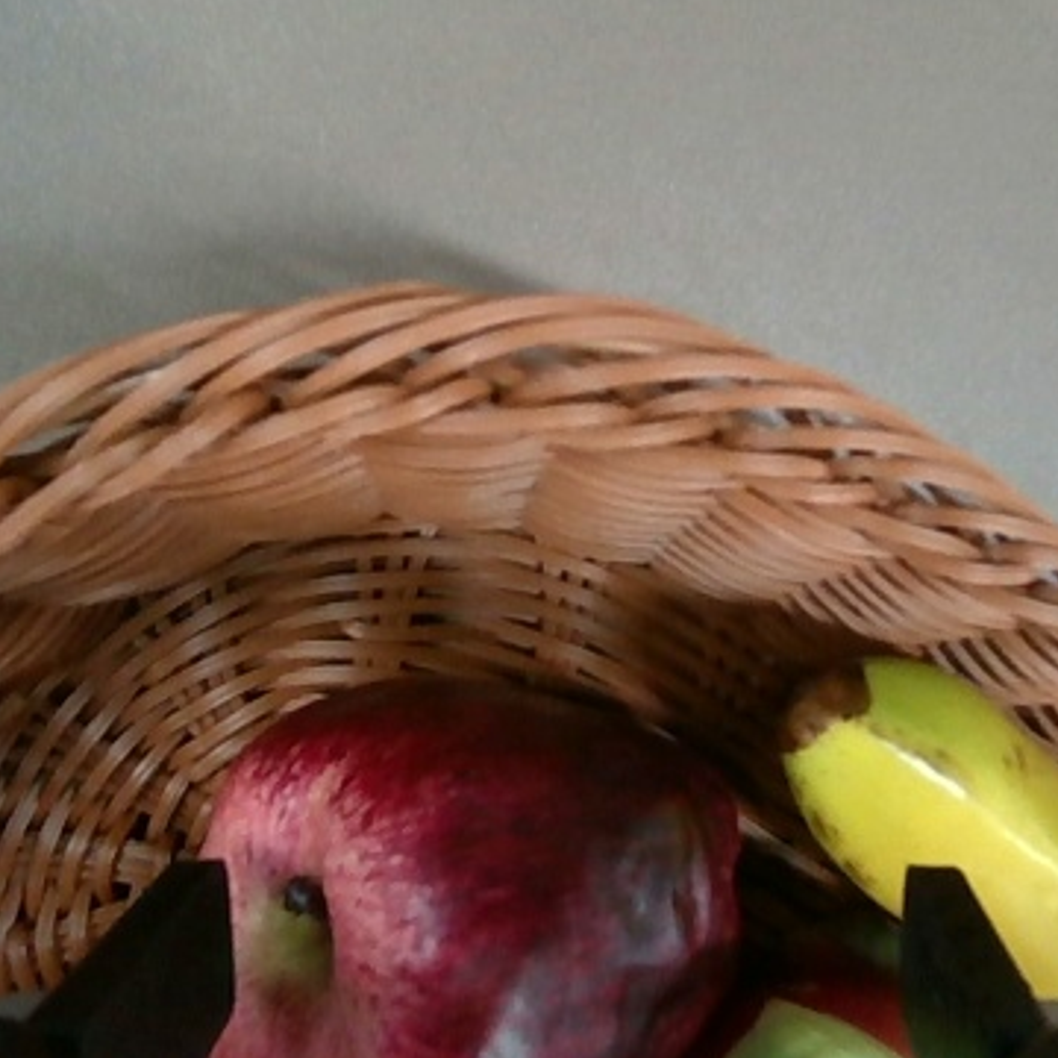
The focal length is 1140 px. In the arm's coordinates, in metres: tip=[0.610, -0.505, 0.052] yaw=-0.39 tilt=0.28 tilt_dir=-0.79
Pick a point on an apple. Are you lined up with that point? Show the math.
Apple: pixel (477, 930)
Spot straight below the gripper: (566, 931)
Offset right in the image ≈ -0.015 m
Offset up in the image ≈ 0.015 m
Image right, in the arm's axes = (cos(yaw), sin(yaw)) = (cos(-0.39), sin(-0.39)) = (0.925, -0.380)
Image up, in the arm's axes = (-sin(yaw), cos(yaw)) = (0.380, 0.925)
Move = offset right · image right + offset up · image up = -0.015 · (0.925, -0.380) + 0.015 · (0.380, 0.925) = (-0.008, 0.020) m
Goal = tip + move = (0.610, -0.505) + (-0.008, 0.020) = (0.602, -0.485) m
Length of the move = √((-0.008)² + 0.020²) = 0.022 m
Lined up (within 0.02 m)? 0.022 ≥ 0.02, so no
